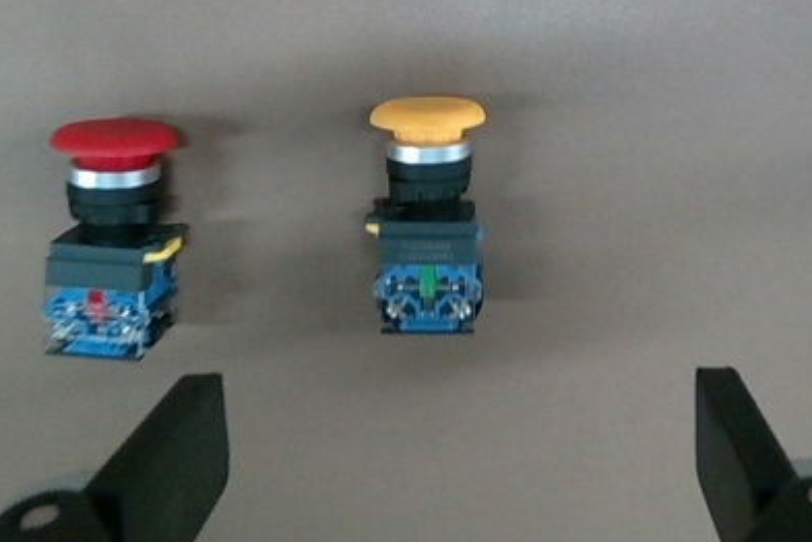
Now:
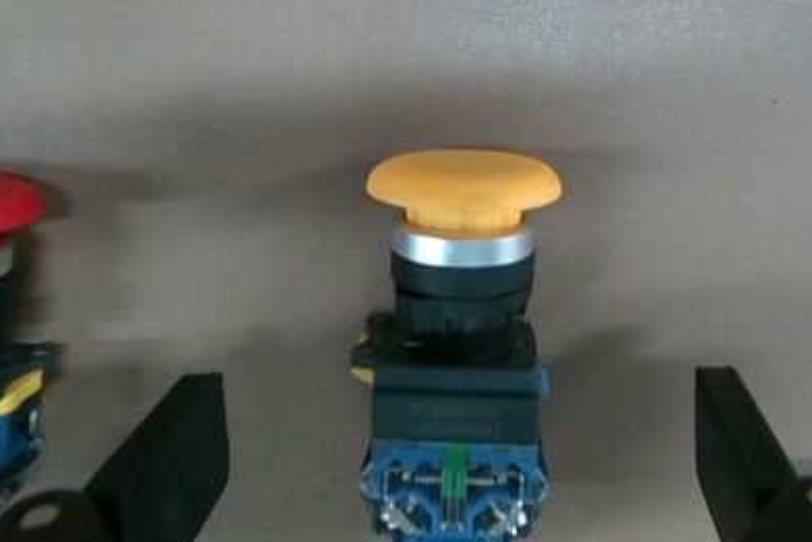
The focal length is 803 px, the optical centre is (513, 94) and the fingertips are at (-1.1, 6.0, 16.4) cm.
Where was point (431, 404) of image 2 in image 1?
[412, 243]
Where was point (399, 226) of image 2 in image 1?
[390, 142]
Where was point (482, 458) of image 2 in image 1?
[443, 273]
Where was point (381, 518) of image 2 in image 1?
[386, 311]
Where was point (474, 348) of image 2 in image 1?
[437, 210]
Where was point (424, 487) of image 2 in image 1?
[410, 291]
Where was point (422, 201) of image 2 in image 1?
[402, 126]
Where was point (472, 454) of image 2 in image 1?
[437, 271]
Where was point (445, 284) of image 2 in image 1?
[417, 173]
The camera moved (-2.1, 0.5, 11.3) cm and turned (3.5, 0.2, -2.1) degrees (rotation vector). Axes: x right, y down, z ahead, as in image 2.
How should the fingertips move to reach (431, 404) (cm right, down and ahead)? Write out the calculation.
In image 1: (412, 243)
Lens distortion: small
With the camera's turn undone = (412, 243) rotated by (-3.5, -0.2, 2.1) degrees = (401, 291)
Shift in y = 291 - 404 = -113 px
Pixels from centre = 291 - 94 = 197 px
Depth = (focal length * move down - pixels from centre * move ahead) / shift = (803 * 0.5 - 197 * 11.3) / (-113) = (401.5 - 2226.1) / (-113) = -1824.6 / (-113) = 16.1 cm
Right of the camera = (x - centre x) * depth / focal length = (431 - 513) * 16.1 / 803 = -1.6 cm
Down from the camera = (y - centre y) * depth / focal length = (404 - 94) * 16.1 / 803 = 6.2 cm
From the fingertips = (right, down, depth) - fingertips = (-1.6, 6.2, 16.1) - (-1.1, 6.0, 16.4) = (-0.5, 0.2, -0.3) cm
Would the fingertips close on that exact spot? yes
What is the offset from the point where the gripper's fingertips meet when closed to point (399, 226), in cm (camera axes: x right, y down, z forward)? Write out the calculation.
In image 1: (390, 142)
Lens distortion: small
With the camera's turn undone = (390, 142) rotated by (-3.5, -0.2, 2.1) degrees = (384, 187)
Shift in y = 187 - 226 = -39 px
Pixels from centre = 187 - 94 = 93 px
Depth = (focal length * move down - pixels from centre * move ahead) / shift = (803 * 0.5 - 93 * 11.3) / (-39) = (401.5 - 1050.9) / (-39) = -649.4 / (-39) = 16.7 cm
Right of the camera = (x - centre x) * depth / focal length = (399 - 513) * 16.7 / 803 = -2.4 cm
Down from the camera = (y - centre y) * depth / focal length = (226 - 94) * 16.7 / 803 = 2.7 cm
From the fingertips = (right, down, depth) - fingertips = (-2.4, 2.7, 16.7) - (-1.1, 6.0, 16.4) = (-1.3, -3.3, 0.3) cm
Would the fingertips close on that exact spot? no
